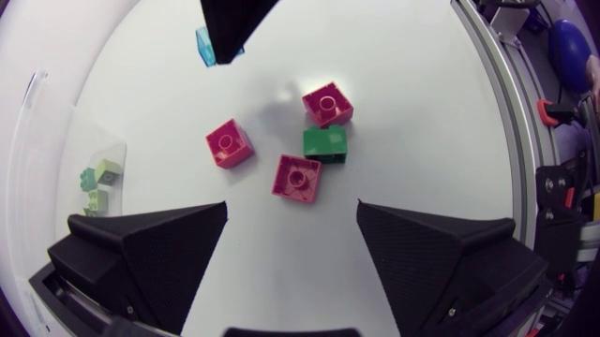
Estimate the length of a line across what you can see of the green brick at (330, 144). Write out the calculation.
Actual size ~ 3.1 cm
Edge pixels: (303, 144), (346, 144)
Size in the image = 346 - 303 = 43 px
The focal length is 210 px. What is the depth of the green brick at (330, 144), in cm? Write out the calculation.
Depth = focal length * actual size / size in the image = 210 * 3.1 / 43 = 15.1 cm
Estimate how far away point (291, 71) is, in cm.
21.2
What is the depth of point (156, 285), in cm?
4.5
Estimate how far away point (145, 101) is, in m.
0.254
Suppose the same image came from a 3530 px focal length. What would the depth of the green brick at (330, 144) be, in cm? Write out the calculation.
Depth = focal length * actual size / size in the image = 3530 * 3.1 / 43 = 254.5 cm
